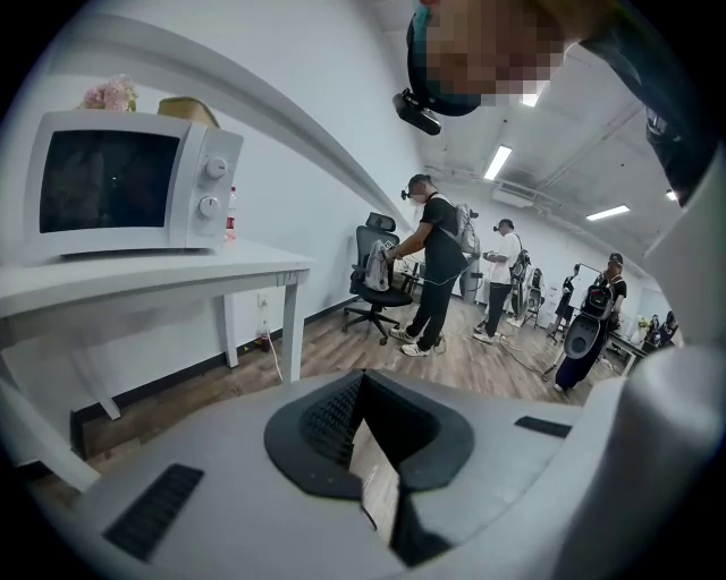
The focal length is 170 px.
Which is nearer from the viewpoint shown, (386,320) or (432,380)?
(432,380)

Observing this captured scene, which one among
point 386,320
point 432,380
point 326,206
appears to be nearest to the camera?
point 432,380

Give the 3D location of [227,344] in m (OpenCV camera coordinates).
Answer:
(-0.734, 0.326, 0.779)

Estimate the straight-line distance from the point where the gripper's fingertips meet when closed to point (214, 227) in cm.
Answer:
36.7

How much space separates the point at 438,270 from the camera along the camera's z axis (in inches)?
48.97

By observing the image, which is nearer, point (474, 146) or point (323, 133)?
point (323, 133)

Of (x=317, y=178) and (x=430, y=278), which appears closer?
(x=317, y=178)

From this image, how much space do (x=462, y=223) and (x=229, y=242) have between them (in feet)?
4.615

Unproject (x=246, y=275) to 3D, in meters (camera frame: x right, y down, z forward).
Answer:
(-0.236, -0.022, 0.317)

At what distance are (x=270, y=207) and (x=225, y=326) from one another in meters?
0.701

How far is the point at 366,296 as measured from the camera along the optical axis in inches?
56.32

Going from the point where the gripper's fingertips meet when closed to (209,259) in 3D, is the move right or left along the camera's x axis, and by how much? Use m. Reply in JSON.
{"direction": "left", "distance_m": 0.280}

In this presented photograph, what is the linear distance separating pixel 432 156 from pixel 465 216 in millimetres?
3114

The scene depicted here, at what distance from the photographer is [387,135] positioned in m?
1.490

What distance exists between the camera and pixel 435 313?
1.385 m

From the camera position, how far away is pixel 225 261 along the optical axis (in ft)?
0.872

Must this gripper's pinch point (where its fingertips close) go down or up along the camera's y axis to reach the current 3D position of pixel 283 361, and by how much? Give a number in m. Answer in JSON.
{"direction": "down", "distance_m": 0.224}

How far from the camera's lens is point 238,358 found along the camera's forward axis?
0.911m

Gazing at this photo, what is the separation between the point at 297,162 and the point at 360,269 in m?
0.931

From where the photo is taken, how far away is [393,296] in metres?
1.536

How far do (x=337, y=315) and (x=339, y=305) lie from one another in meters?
0.176

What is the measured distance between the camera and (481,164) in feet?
9.479

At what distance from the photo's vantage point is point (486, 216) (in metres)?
3.798

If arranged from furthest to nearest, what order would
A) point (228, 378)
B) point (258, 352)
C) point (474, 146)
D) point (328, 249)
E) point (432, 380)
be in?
1. point (474, 146)
2. point (328, 249)
3. point (432, 380)
4. point (258, 352)
5. point (228, 378)

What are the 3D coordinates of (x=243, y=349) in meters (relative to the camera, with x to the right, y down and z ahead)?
(-0.756, 0.410, 0.944)

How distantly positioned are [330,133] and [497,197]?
15.545 ft

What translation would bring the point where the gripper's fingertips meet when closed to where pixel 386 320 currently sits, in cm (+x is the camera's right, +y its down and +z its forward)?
(26.5, 30.7, 167.6)
